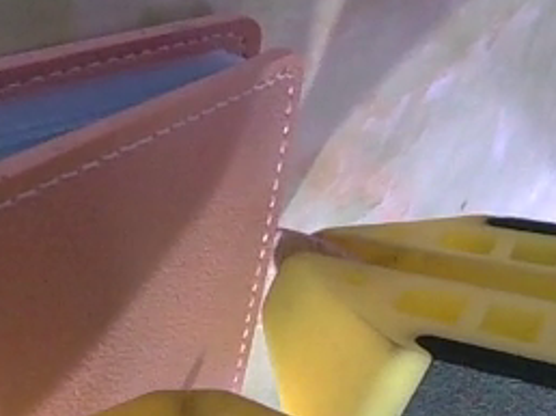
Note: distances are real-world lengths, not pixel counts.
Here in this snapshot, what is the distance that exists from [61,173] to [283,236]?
0.082 meters

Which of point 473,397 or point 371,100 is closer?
point 473,397

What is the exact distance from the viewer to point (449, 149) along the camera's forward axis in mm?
241

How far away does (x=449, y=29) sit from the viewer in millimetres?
205

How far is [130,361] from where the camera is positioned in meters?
0.106

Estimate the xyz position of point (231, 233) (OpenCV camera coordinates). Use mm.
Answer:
(-7, 3, 118)

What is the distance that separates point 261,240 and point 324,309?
1.5cm

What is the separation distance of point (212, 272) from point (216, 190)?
0.047ft

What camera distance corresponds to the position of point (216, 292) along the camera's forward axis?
0.396 feet

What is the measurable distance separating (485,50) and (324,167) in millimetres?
79

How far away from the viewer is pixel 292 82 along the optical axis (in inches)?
4.63

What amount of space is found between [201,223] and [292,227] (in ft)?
0.228

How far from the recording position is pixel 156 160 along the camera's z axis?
0.093m

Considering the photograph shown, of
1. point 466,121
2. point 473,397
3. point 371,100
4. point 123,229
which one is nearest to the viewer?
point 123,229

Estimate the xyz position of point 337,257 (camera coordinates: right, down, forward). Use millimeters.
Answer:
(10, 8, 148)

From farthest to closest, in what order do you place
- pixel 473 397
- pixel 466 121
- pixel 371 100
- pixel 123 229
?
pixel 466 121, pixel 371 100, pixel 473 397, pixel 123 229

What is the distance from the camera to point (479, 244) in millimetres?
157

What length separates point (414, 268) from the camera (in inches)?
5.91

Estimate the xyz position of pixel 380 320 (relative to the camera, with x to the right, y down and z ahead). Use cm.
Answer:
(1.4, 1.6, 12.6)

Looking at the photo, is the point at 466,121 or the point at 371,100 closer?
the point at 371,100

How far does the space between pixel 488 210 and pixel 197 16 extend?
201mm

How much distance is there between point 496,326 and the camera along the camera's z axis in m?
0.130
